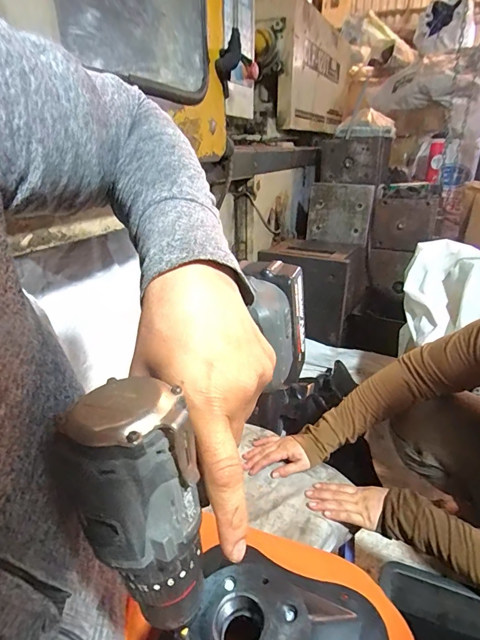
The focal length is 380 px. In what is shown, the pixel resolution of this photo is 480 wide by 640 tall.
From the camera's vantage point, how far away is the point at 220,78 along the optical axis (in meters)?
1.011

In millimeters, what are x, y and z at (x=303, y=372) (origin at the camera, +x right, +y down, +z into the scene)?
(254, 211, 1515)

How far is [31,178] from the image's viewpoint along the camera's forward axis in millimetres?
247

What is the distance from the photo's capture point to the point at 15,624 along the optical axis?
163 millimetres

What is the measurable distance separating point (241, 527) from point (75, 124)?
0.274 m

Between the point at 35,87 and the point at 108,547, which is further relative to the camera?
the point at 35,87

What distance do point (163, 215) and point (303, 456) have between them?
567 mm

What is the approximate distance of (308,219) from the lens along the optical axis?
5.523 ft

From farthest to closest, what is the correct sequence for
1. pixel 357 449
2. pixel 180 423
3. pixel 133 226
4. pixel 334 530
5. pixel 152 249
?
pixel 357 449 > pixel 334 530 > pixel 133 226 > pixel 152 249 > pixel 180 423

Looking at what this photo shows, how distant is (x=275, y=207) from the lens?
165.6 cm

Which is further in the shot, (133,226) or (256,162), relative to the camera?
(256,162)

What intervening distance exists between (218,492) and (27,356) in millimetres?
119

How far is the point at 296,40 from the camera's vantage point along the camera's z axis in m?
1.819

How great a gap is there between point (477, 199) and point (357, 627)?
2.018m

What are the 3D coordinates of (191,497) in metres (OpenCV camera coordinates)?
(-0.025, 0.090, 0.191)

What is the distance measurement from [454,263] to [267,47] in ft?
4.091

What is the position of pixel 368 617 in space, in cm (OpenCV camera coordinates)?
(11.2, 25.9, 32.0)

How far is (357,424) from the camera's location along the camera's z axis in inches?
27.57

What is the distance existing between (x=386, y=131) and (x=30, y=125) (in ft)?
6.794

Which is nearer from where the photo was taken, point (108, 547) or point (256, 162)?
point (108, 547)

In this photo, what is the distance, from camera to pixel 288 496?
25.58 inches

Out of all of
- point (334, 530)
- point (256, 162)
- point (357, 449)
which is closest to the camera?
point (334, 530)

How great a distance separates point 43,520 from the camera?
0.181 m
